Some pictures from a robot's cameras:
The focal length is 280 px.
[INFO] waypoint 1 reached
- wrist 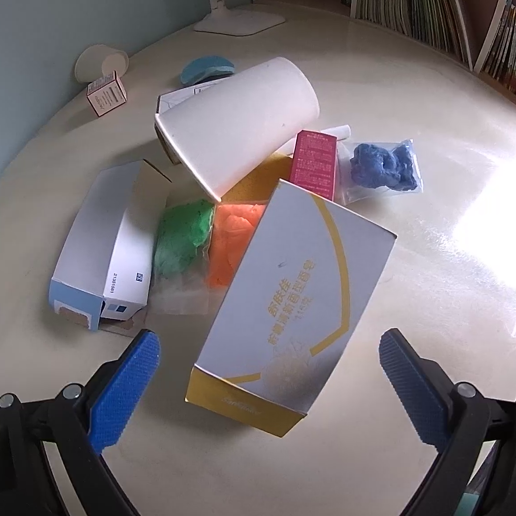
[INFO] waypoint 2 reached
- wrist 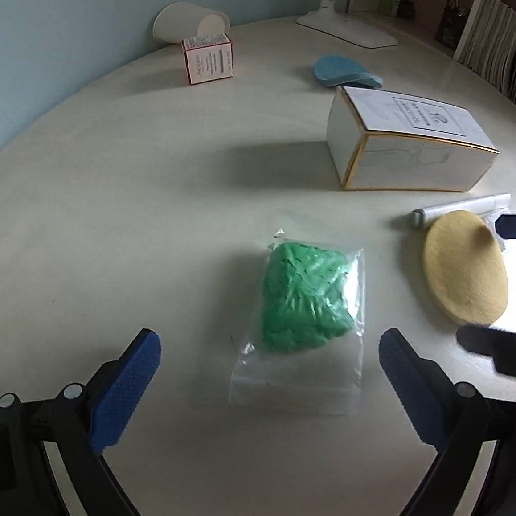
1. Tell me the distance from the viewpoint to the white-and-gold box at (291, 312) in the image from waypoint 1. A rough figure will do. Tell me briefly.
I'd say 119 millimeters.
